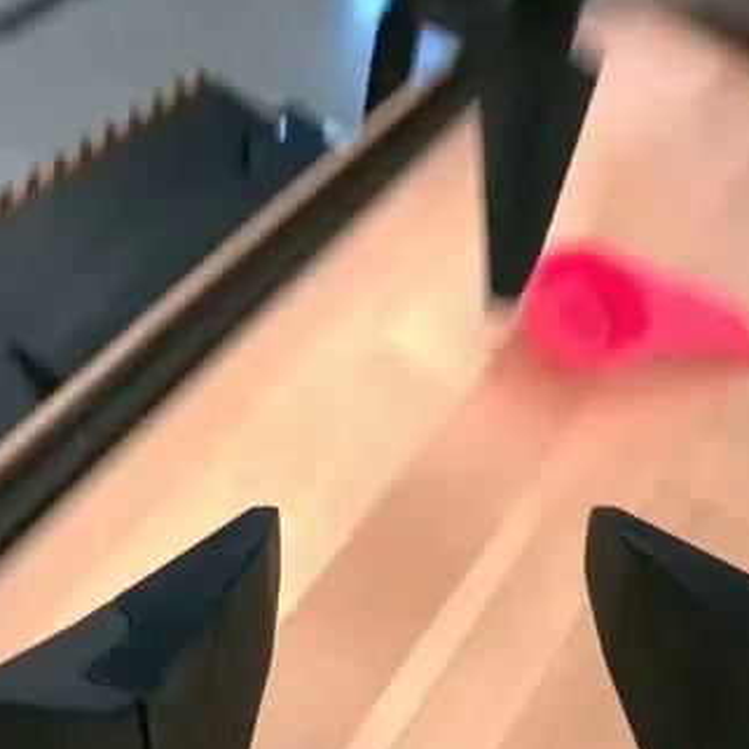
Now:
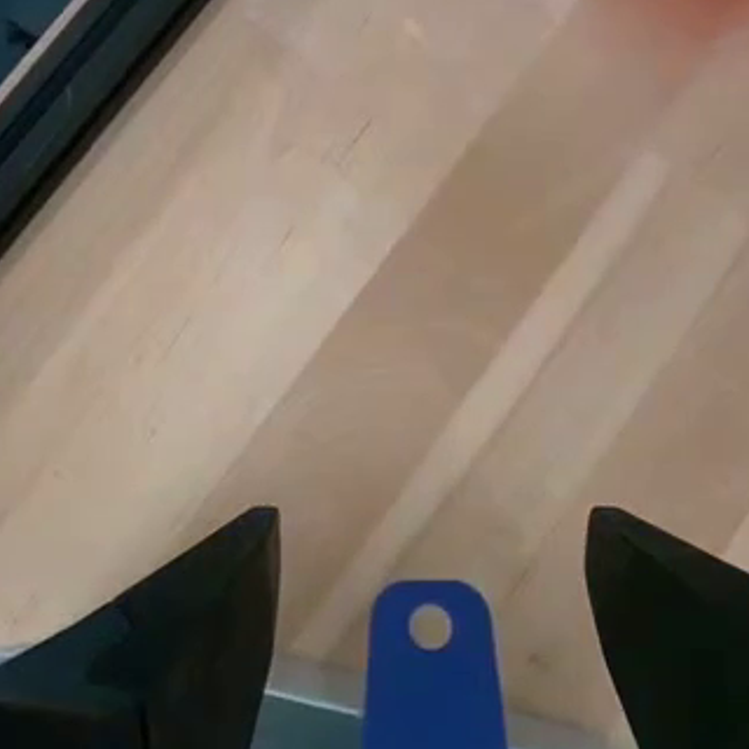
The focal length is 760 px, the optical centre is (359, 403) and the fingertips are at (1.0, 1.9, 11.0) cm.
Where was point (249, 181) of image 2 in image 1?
[213, 507]
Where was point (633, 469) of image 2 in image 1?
out of view
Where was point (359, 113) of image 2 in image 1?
[305, 456]
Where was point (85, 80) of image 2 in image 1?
[92, 427]
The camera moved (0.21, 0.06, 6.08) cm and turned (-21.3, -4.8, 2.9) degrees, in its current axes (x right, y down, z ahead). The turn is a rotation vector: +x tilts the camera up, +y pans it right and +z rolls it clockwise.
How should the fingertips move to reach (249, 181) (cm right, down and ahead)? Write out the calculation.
Same point in image 1: (213, 507)
Lens distortion: small
With the camera's turn undone = (213, 507) rotated by (21.3, 4.8, -2.9) degrees = (275, 227)
Shift in y = 227 - 181 = 46 px
Pixels from centre = 227 - 403 = -176 px
Depth = (focal length · move down - pixels from centre · move ahead) / shift = (760 · 0.06 - (-176) · 6.08) / 46 = (45.6 - (-1070.08)) / 46 = 1115.68 / 46 = 24.3 cm
Right of the camera = (x - centre x) · depth / focal length = (249 - 359) · 24.3 / 760 = -3.5 cm
Down from the camera = (y - centre y) · depth / focal length = (181 - 403) · 24.3 / 760 = -7.1 cm
Offset = (right, down, depth) - fingertips = (-3.5, -7.1, 24.3) - (1.0, 1.9, 11.0) = (-4.5, -9.0, 13.3) cm
Between the fingers? no
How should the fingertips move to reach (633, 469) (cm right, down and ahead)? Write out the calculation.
Same point in image 1: out of view, so can't triangulate
Depth ≈ 23.9 cm
Right of the camera = (x - centre x) · depth / focal length = (633 - 359) · 23.9 / 760 = 8.6 cm
Down from the camera = (y - centre y) · depth / focal length = (469 - 403) · 23.9 / 760 = 2.1 cm
Offset = (right, down, depth) - fingertips = (8.6, 2.1, 23.9) - (1.0, 1.9, 11.0) = (7.6, 0.2, 12.9) cm
Between the fingers? no
